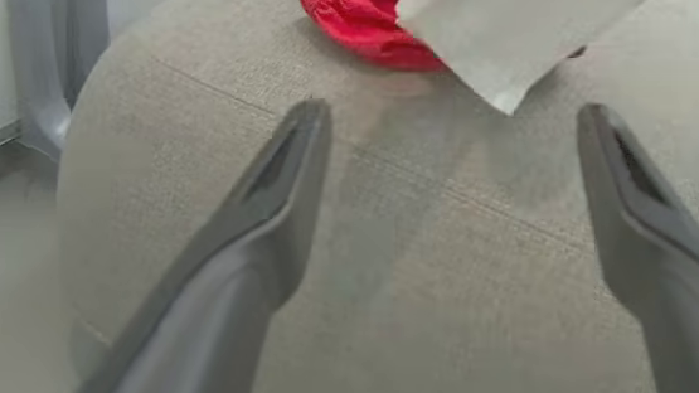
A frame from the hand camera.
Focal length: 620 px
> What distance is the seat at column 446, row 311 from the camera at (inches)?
12.6 inches
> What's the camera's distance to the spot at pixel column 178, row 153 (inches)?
14.0 inches
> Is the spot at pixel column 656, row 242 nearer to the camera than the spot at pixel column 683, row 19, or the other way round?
the spot at pixel column 656, row 242
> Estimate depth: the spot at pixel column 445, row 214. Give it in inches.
12.5 inches
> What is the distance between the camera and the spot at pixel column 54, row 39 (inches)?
25.3 inches
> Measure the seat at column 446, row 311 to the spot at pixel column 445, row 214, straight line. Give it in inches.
1.9 inches
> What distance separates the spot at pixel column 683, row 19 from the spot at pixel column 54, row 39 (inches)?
23.8 inches
